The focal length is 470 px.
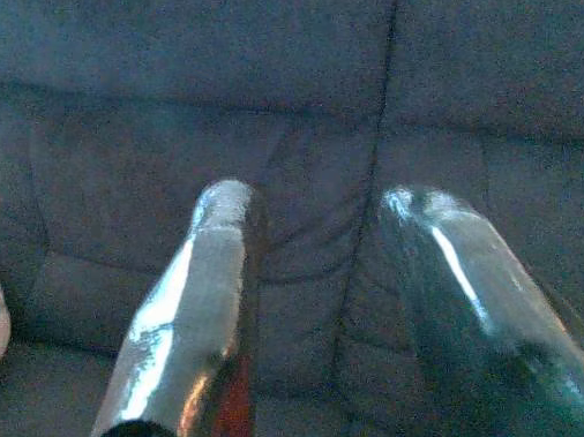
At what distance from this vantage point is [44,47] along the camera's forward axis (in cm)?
47.5

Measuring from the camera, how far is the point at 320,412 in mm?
511

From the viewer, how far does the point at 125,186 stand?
49.0 centimetres

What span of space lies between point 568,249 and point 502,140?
110 millimetres

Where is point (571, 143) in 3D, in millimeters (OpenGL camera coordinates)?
(240, 65, -406)

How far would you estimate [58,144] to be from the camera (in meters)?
0.50

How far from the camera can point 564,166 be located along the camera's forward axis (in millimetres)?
410

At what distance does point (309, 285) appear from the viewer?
0.49 metres

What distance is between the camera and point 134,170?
487mm

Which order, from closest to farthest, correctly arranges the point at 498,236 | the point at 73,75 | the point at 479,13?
the point at 498,236
the point at 479,13
the point at 73,75

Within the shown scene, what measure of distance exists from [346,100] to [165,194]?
0.21 m

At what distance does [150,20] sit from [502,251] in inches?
17.60

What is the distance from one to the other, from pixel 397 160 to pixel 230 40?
197 mm

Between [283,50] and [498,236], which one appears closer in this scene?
[498,236]

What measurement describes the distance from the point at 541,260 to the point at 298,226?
0.727 feet

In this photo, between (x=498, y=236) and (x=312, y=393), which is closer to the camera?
(x=498, y=236)

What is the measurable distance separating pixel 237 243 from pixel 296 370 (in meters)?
0.47

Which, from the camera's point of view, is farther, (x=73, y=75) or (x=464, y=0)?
(x=73, y=75)

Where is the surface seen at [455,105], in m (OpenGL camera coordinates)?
(0.146, 0.103, -0.418)

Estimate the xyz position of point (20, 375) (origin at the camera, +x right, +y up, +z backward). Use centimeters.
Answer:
(-30.6, -17.7, -51.3)

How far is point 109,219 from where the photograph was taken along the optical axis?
49.8 cm

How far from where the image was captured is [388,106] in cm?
44.3

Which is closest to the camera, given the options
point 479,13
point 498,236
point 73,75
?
point 498,236
